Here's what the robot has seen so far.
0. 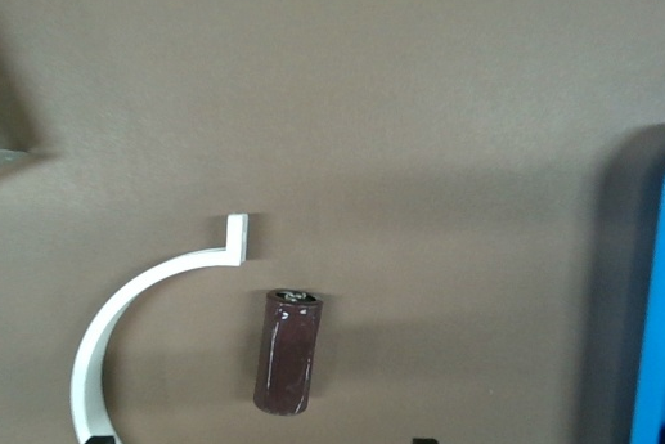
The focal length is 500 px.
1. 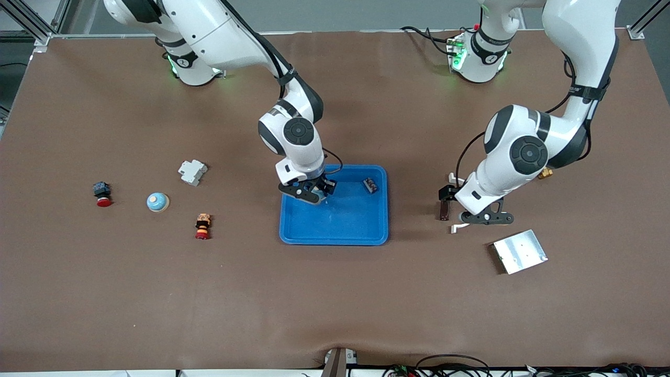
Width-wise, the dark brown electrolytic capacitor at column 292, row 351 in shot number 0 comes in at three centimetres.
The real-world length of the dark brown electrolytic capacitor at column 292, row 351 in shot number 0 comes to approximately seven centimetres.
